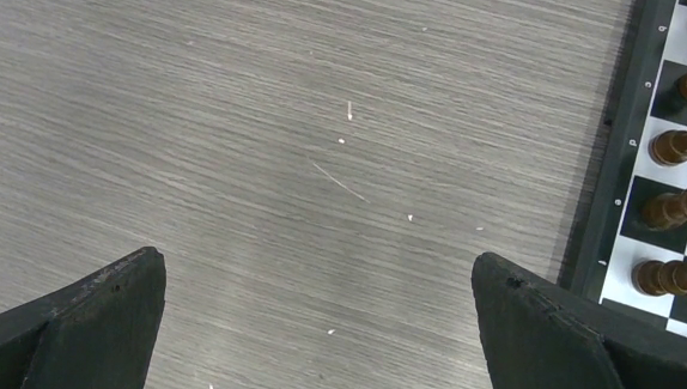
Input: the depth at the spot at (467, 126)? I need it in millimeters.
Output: 283 mm
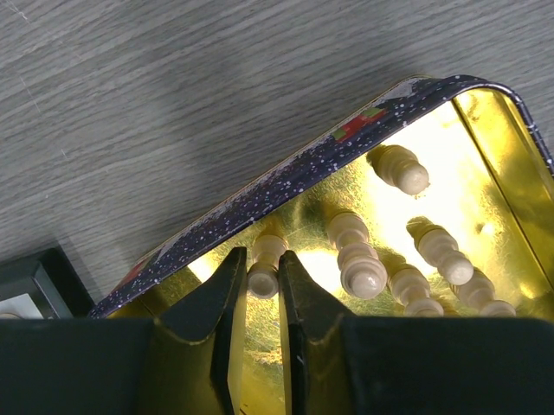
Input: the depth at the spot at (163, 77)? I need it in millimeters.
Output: 155 mm
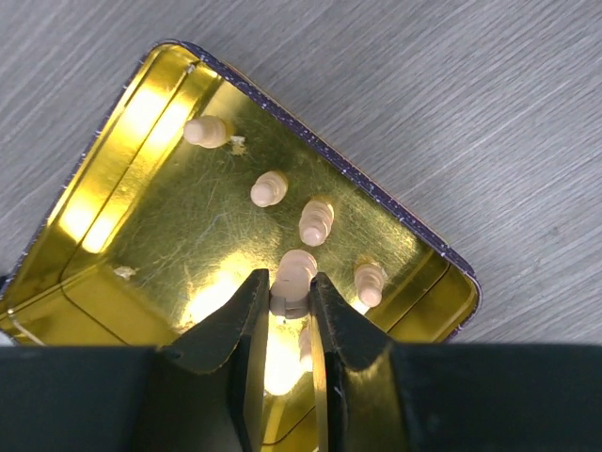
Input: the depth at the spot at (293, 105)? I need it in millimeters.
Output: 208 mm
